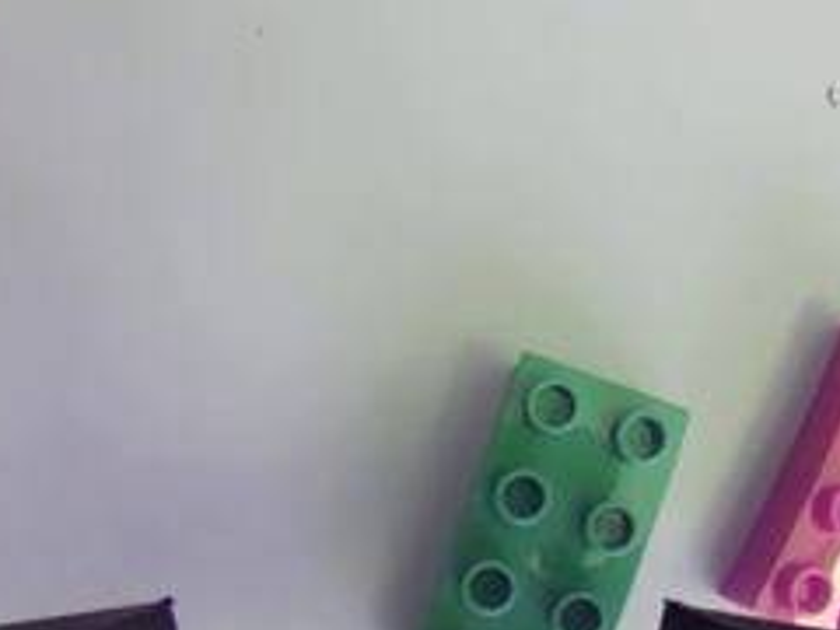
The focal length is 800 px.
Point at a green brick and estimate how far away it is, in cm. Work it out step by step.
Position in the image: (572, 481)
Opposite edges: (462, 521), (630, 581)
Apparent size = sqrt((630 - 462)**2 + (581 - 521)**2) = 178 px
Real size ~ 3.1 cm
Distance from the camera = focal length * real size / apparent size = 800 * 3.1 / 178 = 13.9 cm
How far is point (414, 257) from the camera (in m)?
0.157
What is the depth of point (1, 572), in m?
0.157
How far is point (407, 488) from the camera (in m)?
0.153
